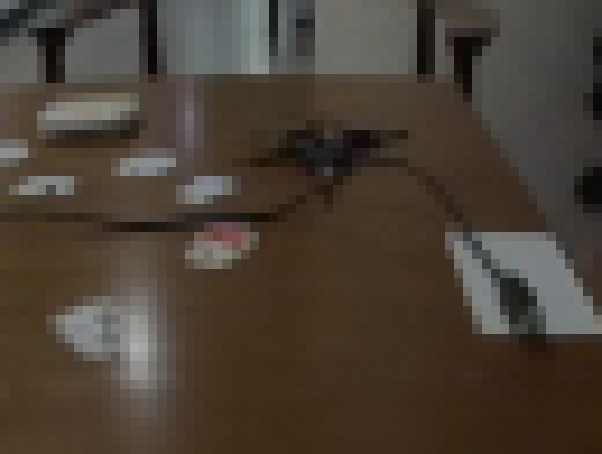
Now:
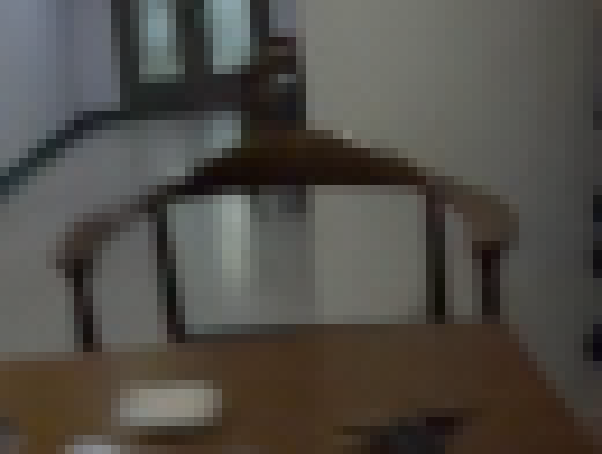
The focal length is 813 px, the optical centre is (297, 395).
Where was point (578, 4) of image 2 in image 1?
out of view
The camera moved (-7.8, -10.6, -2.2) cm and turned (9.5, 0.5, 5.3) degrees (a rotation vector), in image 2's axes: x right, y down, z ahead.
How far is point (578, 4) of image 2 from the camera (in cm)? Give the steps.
Same point in image 1: out of view, so can't triangulate
Estimated depth ≈ 130.7 cm
